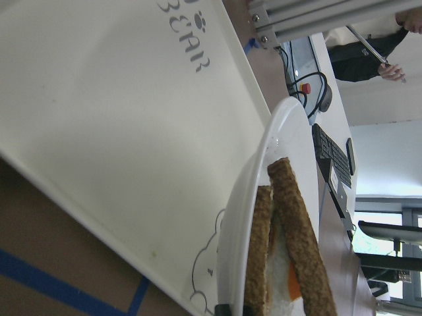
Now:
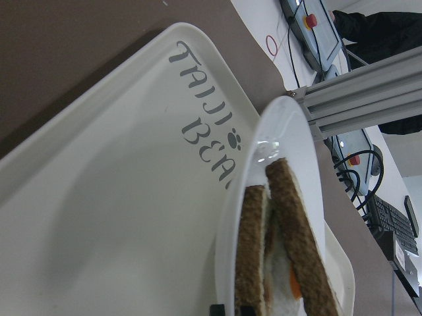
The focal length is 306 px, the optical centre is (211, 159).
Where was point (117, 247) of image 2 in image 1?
[99, 71]
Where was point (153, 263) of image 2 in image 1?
[128, 96]
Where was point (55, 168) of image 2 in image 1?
out of view
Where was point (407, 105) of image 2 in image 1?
[349, 13]
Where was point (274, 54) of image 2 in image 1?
out of view
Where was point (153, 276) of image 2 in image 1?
[128, 105]
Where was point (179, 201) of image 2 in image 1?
[151, 55]
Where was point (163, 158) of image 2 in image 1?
[138, 13]
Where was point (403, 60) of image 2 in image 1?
out of view
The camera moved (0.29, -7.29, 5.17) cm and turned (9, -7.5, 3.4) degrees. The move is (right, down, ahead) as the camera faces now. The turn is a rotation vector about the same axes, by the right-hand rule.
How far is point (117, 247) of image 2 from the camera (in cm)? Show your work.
In image 1: (99, 71)
Lens distortion: small
Without the rotation = (99, 71) rotated by (-9, 7.5, -3.4) degrees = (142, 129)
Disparity in y = 129 - 247 = -118 px
Pixels from centre = 129 - 159 = -30 px
Depth = (focal length · move down - pixels from centre · move ahead) / disparity = (306 · (-7.29) - (-30) · 5.17) / (-118) = (-2230.74 - (-155.1)) / (-118) = -2075.64 / (-118) = 17.6 cm
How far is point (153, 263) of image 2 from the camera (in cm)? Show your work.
In image 1: (128, 96)
Lens distortion: small
Without the rotation = (128, 96) rotated by (-9, 7.5, -3.4) degrees = (169, 150)
Disparity in y = 150 - 263 = -113 px
Pixels from centre = 150 - 159 = -9 px
Depth = (focal length · move down - pixels from centre · move ahead) / disparity = (306 · (-7.29) - (-9) · 5.17) / (-113) = (-2230.74 - (-46.53)) / (-113) = -2184.21 / (-113) = 19.3 cm
